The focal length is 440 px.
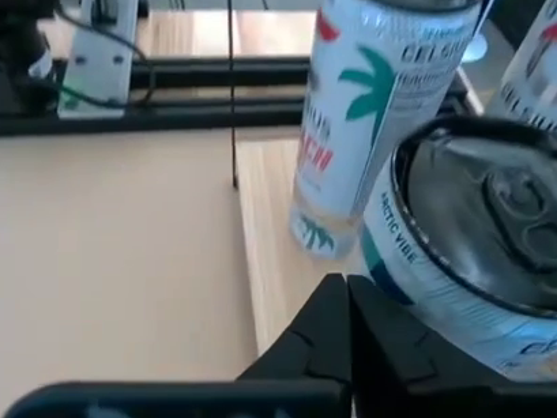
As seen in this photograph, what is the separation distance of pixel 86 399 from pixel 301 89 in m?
0.393

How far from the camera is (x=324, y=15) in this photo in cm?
15.6

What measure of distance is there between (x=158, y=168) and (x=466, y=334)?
0.304m

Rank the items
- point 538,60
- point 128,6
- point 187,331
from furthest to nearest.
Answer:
point 128,6
point 187,331
point 538,60

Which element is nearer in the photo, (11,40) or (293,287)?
(293,287)

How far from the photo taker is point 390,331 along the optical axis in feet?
0.239

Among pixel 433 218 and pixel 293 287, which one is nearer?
pixel 433 218

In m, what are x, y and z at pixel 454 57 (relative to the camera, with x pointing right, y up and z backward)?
(0.063, 0.054, -0.155)

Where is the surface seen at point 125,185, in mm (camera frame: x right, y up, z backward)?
(-115, 17, -343)

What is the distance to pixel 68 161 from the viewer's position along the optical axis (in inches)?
13.90

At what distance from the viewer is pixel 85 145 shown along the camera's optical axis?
1.195ft

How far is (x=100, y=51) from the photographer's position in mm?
388

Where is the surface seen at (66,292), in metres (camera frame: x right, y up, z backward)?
(-0.136, -0.054, -0.289)

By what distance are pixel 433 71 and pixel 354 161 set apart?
1.95 inches

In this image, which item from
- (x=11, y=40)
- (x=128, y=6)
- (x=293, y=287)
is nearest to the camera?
(x=293, y=287)

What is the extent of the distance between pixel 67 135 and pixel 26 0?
0.107 metres

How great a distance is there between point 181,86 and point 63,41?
117mm

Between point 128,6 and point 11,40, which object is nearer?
point 11,40

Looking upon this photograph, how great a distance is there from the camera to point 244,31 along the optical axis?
1.489ft

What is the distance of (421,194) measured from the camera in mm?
95

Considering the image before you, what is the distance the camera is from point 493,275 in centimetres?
8.4

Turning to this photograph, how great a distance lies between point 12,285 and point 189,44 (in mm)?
263

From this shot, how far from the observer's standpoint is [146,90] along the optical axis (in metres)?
0.386
